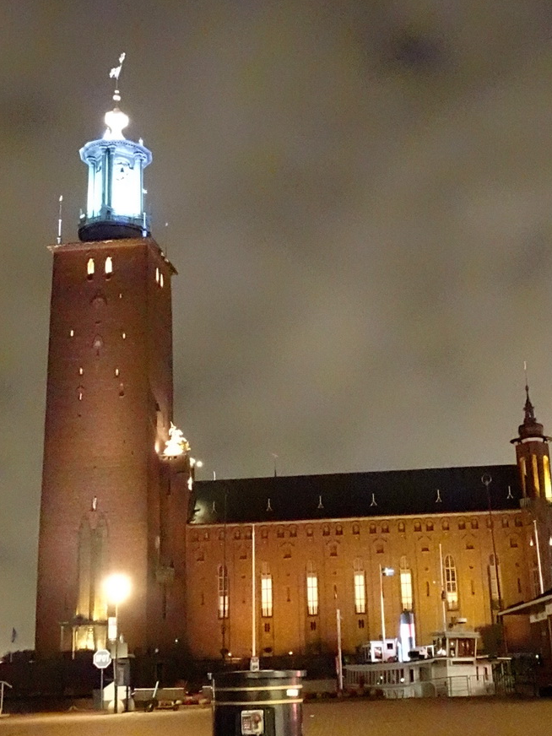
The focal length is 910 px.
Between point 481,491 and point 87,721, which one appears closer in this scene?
point 87,721

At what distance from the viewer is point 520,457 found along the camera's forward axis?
66338mm

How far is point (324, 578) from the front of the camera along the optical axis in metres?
64.0

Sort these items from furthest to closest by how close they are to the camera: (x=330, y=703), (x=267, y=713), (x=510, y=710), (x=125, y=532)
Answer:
(x=125, y=532)
(x=330, y=703)
(x=510, y=710)
(x=267, y=713)

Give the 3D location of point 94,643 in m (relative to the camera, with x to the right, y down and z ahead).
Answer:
(-10.42, 15.86, 52.70)

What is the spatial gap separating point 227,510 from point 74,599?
16.2 metres

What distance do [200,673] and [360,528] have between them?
51.8ft

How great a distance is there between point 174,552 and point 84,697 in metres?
18.1

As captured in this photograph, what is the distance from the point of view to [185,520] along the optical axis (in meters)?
62.2

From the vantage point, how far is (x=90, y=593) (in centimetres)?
5457

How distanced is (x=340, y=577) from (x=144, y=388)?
19.4 metres

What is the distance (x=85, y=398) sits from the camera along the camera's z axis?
58208mm

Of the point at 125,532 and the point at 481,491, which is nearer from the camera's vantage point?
the point at 125,532

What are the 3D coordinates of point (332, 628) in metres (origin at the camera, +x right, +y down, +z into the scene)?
(3.89, 18.07, 63.25)

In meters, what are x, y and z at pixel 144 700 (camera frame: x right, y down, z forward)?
(-4.76, 12.09, 33.19)

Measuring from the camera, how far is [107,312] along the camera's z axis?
59.9 metres

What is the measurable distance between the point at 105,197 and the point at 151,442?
18.2m

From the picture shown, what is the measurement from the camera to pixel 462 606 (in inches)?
2466

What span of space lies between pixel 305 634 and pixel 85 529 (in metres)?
17.8

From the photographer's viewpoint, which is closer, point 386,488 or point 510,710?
point 510,710

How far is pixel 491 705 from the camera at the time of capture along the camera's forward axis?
25.3 m

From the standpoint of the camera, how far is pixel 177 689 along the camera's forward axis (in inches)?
1489

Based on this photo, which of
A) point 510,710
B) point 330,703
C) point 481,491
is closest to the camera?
point 510,710
